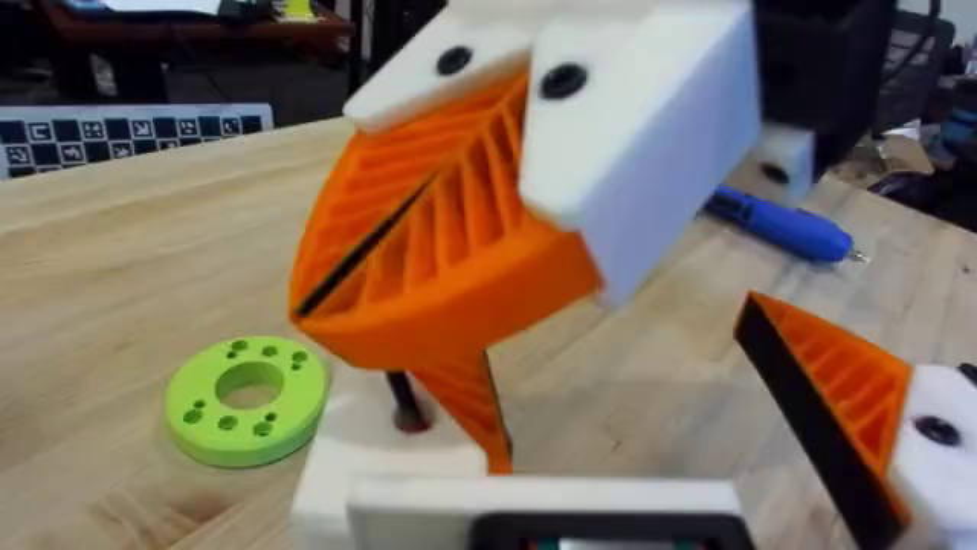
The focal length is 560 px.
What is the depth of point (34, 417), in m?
0.31
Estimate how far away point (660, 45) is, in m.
0.12
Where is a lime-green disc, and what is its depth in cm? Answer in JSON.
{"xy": [235, 437], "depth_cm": 29.9}
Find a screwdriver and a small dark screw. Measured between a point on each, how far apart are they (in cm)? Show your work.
Screwdriver: pixel (805, 234), depth ≈ 60.2 cm
Small dark screw: pixel (565, 78), depth ≈ 13.0 cm
Offset across the image ≈ 32.8 cm
Depth offset = 60.2 - 13.0 = 47.2 cm
Total distance = √(offset across the image² + depth offset²) = √(32.8² + 47.2²) = 57.5 cm
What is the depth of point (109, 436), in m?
0.31
